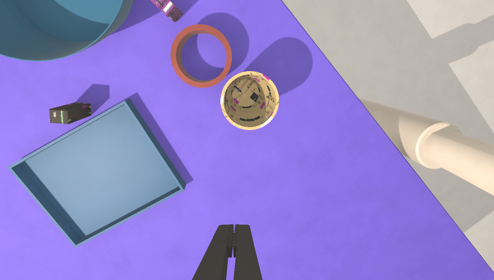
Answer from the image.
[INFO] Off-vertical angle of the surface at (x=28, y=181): 0 deg
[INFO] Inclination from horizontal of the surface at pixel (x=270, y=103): 85 deg
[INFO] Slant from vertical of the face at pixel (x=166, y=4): 90 deg
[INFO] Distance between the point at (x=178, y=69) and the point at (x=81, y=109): 17.2 cm
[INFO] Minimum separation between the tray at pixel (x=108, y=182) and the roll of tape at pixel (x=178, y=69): 9.9 cm
